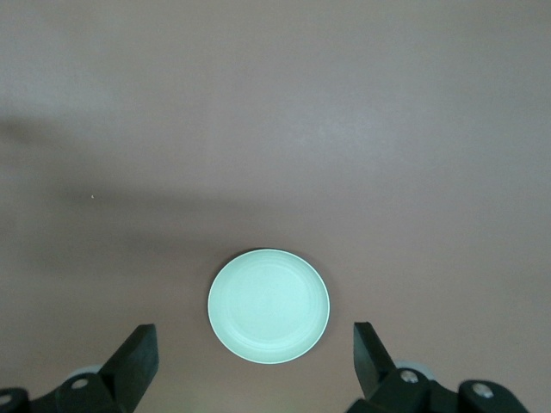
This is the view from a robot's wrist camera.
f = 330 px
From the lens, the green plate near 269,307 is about 62.0 centimeters away.
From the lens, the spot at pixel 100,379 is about 10.8 centimeters away.
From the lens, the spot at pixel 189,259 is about 62.1 centimeters away.
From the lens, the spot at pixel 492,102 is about 56.4 centimeters away.
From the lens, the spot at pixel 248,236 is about 61.1 centimeters away.
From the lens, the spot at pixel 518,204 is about 58.9 centimeters away.
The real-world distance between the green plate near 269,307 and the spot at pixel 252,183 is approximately 23.2 centimeters.
